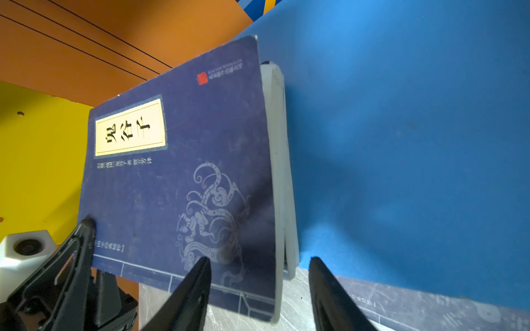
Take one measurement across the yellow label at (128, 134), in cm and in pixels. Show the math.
Real size ≈ 3.4 cm
Edges: (125, 110), (131, 151)
Size in pixels = √((131 − 125)² + (151 − 110)²) = 41 px
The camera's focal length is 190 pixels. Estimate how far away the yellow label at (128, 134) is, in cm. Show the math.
Distance from the camera = focal length × real size ÷ size in pixels = 190 × 3.4 ÷ 41 = 15.8 cm
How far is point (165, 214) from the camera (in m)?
0.123
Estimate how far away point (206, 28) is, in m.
0.360
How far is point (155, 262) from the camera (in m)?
0.121
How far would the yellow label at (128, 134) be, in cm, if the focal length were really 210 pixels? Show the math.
Distance from the camera = focal length × real size ÷ size in pixels = 210 × 3.4 ÷ 41 = 17.4 cm
